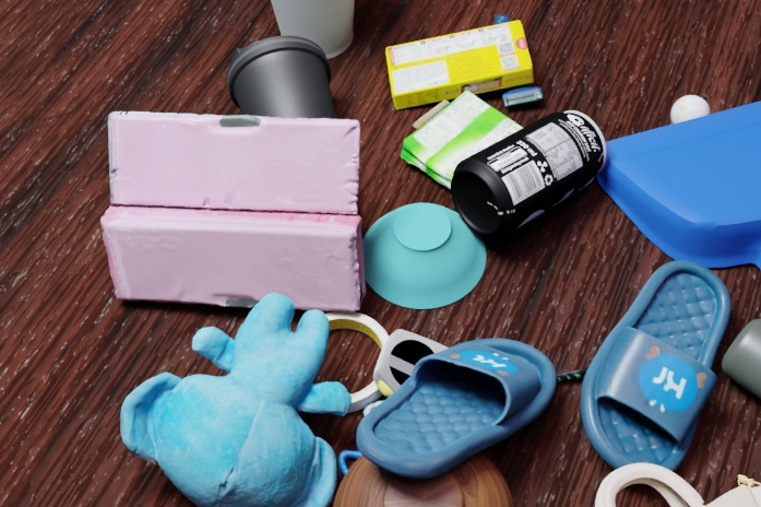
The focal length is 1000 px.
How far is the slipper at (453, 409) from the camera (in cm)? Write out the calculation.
Edge pixels: (353, 458), (539, 351)
Physical span parallel to the image plane ~ 17.1 cm
Apparent span = sqrt((539 - 353)**2 + (458 - 351)**2) = 215 px
Depth = focal length * physical span / apparent span = 1000 * 17.1 / 215 = 79.5 cm
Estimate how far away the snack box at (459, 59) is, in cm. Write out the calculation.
Edge pixels: (388, 79), (529, 51)
Physical span parallel to the image plane ~ 15.5 cm
Apparent span = sqrt((529 - 388)**2 + (79 - 51)**2) = 144 px
Depth = focal length * physical span / apparent span = 1000 * 15.5 / 144 = 107.6 cm
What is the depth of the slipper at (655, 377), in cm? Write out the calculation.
Edge pixels: (695, 263), (611, 467)
Physical span parallel to the image plane ~ 18.7 cm
Apparent span = sqrt((695 - 611)**2 + (467 - 263)**2) = 221 px
Depth = focal length * physical span / apparent span = 1000 * 18.7 / 221 = 84.6 cm
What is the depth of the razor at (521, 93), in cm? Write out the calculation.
Edge pixels: (505, 14), (523, 106)
Physical span parallel to the image plane ~ 10.4 cm
Apparent span = sqrt((523 - 505)**2 + (106 - 14)**2) = 94 px
Depth = focal length * physical span / apparent span = 1000 * 10.4 / 94 = 110.6 cm
